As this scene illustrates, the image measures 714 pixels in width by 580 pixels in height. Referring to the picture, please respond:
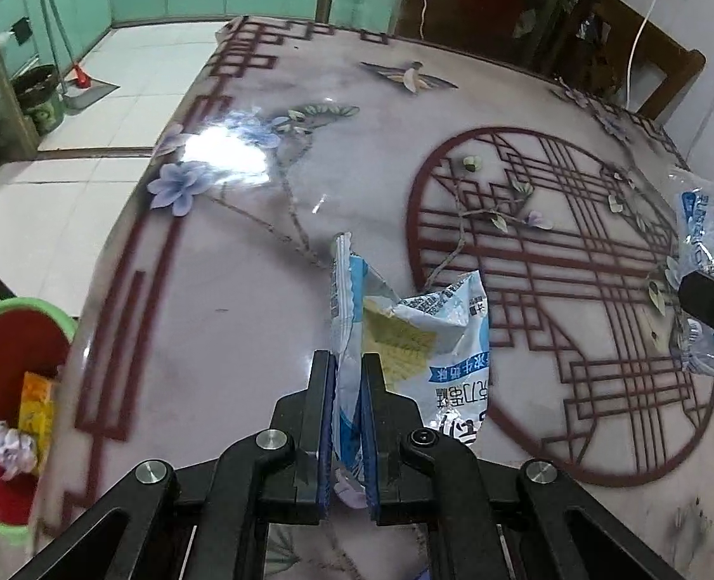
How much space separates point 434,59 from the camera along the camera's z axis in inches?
19.83

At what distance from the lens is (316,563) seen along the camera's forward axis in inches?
7.29

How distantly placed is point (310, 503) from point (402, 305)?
83mm

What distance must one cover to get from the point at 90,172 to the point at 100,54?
1165mm

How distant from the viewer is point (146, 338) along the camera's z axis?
9.15 inches

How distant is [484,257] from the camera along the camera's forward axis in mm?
320

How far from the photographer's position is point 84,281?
993mm

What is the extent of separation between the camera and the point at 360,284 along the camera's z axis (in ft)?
0.384

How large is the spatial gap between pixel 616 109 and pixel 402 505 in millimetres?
829

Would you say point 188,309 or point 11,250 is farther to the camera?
point 11,250

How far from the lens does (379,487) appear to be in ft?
0.238

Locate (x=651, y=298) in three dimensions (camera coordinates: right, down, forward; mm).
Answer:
(324, 16, 339)

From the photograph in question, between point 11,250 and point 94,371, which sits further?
point 11,250

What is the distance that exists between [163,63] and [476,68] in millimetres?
1856

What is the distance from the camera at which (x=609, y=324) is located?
30.9cm

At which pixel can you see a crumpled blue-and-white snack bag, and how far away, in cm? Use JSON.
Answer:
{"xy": [413, 330], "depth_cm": 14.2}

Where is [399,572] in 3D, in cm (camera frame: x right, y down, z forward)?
(2.7, 17.1, 18.9)

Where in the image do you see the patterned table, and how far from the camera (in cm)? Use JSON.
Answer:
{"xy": [236, 299], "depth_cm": 26.0}
